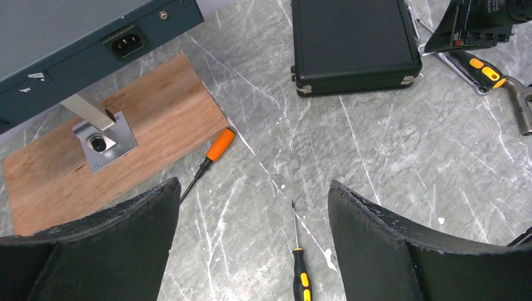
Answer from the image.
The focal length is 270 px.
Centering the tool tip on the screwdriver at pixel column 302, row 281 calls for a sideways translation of 5.8 cm right.
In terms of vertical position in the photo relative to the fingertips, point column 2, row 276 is further down.
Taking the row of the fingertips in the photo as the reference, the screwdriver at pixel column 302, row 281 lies below it.
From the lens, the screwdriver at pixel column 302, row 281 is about 38.0 cm away.
